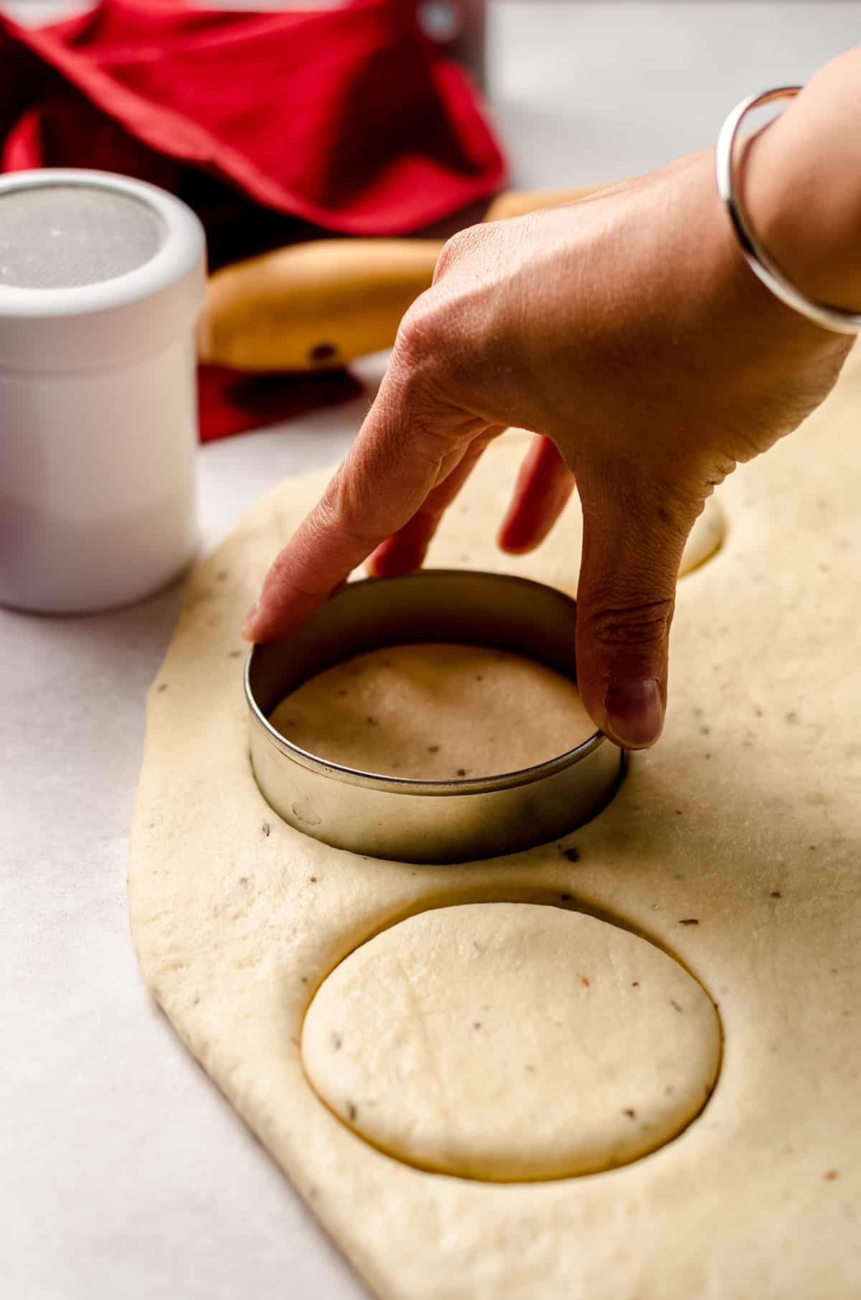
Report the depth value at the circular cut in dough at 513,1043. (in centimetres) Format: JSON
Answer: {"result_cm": 39.5}
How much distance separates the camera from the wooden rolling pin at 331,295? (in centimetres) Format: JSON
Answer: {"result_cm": 57.9}
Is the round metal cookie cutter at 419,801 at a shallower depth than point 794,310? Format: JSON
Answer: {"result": false}
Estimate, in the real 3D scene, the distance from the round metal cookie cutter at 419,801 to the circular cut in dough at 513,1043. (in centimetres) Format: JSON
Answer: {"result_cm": 5.3}
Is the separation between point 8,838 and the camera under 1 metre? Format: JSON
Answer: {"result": true}
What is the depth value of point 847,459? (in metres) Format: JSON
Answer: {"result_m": 0.545}
